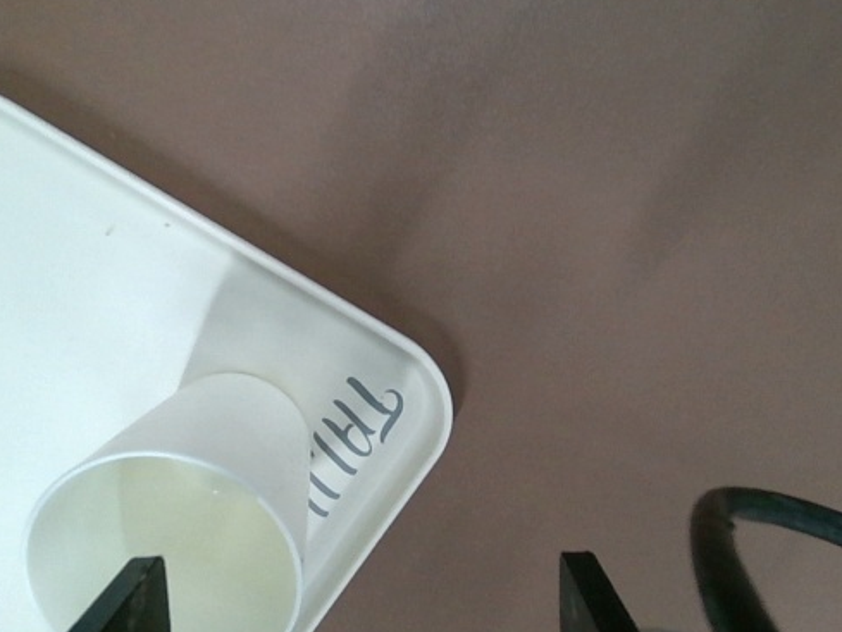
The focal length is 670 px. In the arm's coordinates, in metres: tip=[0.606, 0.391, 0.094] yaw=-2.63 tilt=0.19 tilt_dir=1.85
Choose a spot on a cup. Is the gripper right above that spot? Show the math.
Cup: at (228, 474)
Spot straight below the gripper: (386, 408)
Offset right in the picture ~ -0.035 m
Offset up in the picture ~ 0.017 m (measured parallel to the ground, though from here the point appears below the landing spot)
Picture right, in the arm's axes = (cos(yaw), sin(yaw)) = (cos(-2.63), sin(-2.63)) = (-0.872, -0.490)
Picture up, in the arm's axes = (-sin(yaw), cos(yaw)) = (0.490, -0.872)
Move = offset right * picture right + offset up * picture up = -0.035 * (-0.872, -0.490) + 0.017 * (0.490, -0.872) = (0.039, 0.002) m
Goal = tip + move = (0.606, 0.391) + (0.039, 0.002) = (0.645, 0.393) m
Length of the move = sqrt(0.039**2 + 0.002**2) = 0.039 m
Lined up (within 0.02 m)? 0.039 >= 0.02, so no
